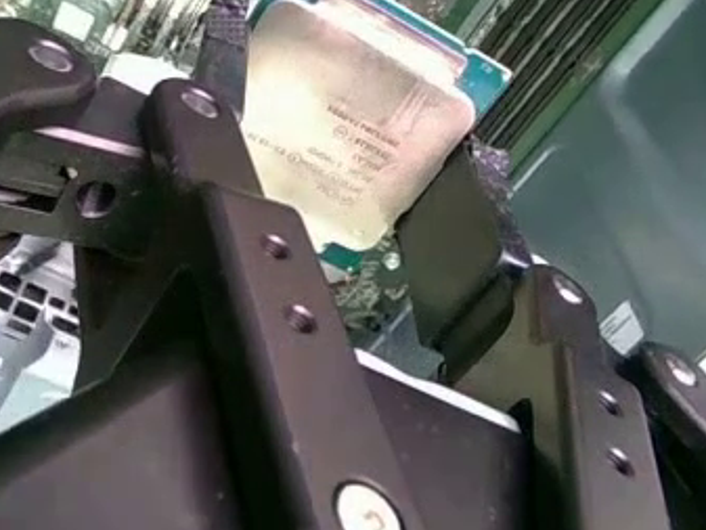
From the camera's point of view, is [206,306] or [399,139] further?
[399,139]

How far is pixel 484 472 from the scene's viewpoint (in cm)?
8.7

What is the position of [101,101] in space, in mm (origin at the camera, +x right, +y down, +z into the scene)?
(-33, -22, 107)

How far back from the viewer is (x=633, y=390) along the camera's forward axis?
104mm

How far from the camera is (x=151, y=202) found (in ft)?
0.33

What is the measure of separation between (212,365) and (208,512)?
0.050ft

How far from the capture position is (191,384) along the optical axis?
75mm

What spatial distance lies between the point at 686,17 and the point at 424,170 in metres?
0.20

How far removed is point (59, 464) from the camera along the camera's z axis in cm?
6.2

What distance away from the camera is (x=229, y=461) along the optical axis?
0.07m

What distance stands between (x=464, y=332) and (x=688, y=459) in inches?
1.42

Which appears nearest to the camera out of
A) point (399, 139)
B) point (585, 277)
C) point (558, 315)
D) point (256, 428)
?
point (256, 428)

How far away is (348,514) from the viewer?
64 millimetres

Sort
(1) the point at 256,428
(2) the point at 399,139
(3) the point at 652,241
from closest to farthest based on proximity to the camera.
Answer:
(1) the point at 256,428, (2) the point at 399,139, (3) the point at 652,241

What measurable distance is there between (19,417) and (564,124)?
24.4 centimetres

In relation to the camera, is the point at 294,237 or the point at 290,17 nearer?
the point at 294,237

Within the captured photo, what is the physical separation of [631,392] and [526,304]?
2.1 centimetres

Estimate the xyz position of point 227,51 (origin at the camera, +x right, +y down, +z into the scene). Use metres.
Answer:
(-0.020, -0.033, 0.126)

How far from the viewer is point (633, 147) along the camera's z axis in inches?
11.65

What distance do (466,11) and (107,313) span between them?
241 millimetres

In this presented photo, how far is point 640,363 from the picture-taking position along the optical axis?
0.384 ft

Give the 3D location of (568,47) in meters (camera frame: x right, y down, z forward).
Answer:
(0.082, -0.083, 0.318)

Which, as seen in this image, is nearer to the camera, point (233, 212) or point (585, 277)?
point (233, 212)
